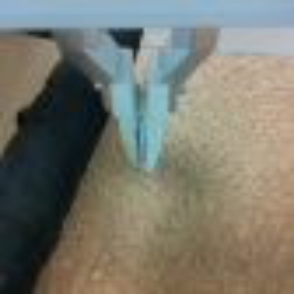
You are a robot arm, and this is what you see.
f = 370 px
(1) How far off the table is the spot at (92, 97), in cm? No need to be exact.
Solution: 3
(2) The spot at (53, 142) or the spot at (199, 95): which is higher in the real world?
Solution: spot at (53, 142)
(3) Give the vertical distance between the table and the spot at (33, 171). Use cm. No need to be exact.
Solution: 4
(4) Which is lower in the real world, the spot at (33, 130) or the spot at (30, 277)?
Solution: spot at (30, 277)
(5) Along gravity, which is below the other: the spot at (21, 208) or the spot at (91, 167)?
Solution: spot at (91, 167)
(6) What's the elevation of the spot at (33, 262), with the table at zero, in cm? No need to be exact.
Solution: 2
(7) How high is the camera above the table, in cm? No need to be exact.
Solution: 26
